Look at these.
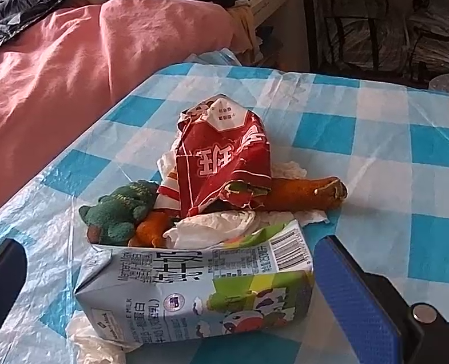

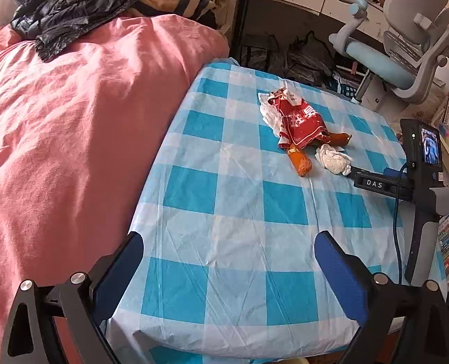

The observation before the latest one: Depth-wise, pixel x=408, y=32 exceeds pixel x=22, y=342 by 35 in.
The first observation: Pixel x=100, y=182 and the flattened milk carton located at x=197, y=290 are 7 in apart.
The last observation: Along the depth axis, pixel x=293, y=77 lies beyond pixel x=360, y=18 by 32 in.
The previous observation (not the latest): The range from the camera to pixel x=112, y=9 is 21 in.
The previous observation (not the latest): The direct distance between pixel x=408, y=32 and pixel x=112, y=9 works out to 42 in.
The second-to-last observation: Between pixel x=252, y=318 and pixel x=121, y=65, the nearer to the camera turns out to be pixel x=252, y=318.
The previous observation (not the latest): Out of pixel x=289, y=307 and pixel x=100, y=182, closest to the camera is pixel x=289, y=307.
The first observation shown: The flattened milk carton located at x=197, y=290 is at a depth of 7 in.
